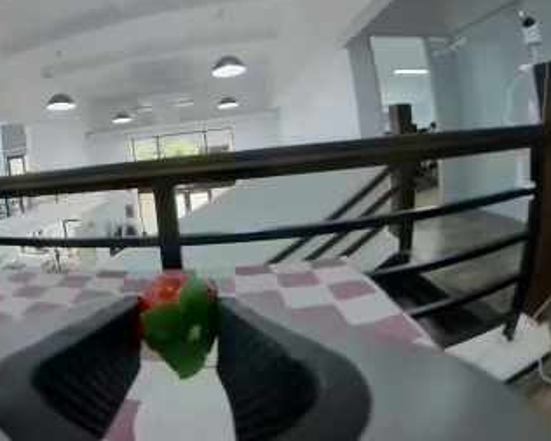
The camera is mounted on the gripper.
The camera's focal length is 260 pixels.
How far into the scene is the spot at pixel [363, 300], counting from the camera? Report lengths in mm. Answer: 515
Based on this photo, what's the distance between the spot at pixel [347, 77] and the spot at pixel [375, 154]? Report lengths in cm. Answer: 292.7
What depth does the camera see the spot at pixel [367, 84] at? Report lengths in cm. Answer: 310.0
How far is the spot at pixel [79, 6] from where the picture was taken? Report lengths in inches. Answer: 88.4
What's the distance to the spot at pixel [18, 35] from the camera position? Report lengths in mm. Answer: 2214
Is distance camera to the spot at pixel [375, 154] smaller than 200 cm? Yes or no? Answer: Yes.
